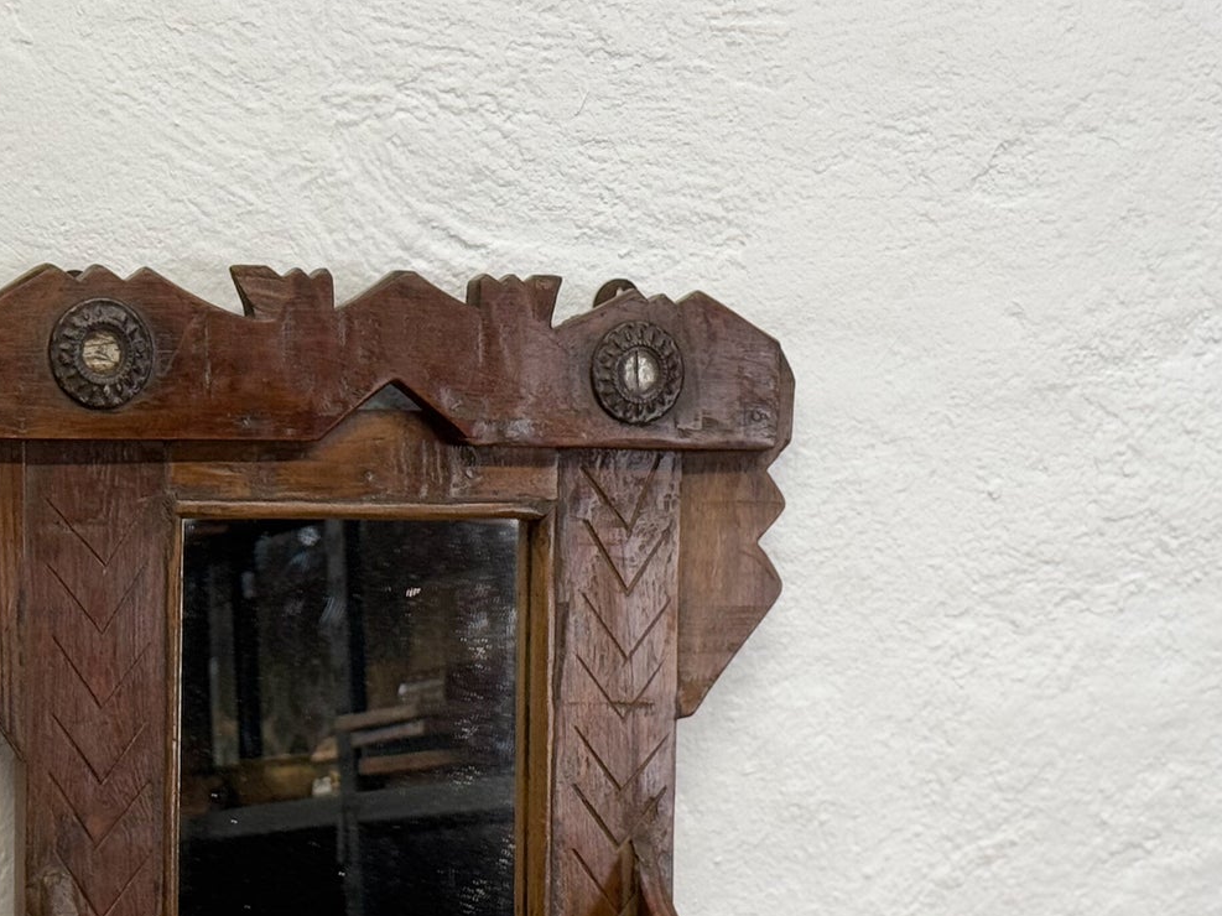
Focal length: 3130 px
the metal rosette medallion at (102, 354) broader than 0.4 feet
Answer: no
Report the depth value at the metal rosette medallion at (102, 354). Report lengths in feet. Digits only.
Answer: 4.9
